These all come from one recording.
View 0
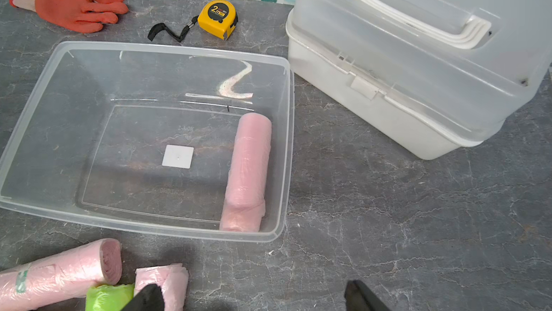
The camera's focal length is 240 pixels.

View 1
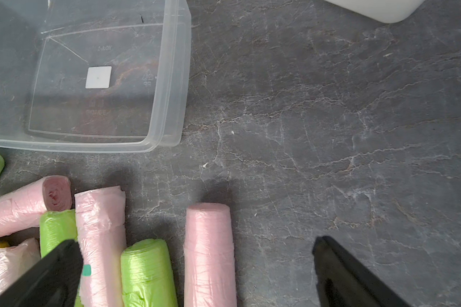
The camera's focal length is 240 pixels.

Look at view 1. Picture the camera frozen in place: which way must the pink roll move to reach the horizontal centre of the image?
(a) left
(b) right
(b) right
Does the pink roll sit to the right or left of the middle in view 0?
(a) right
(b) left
(b) left
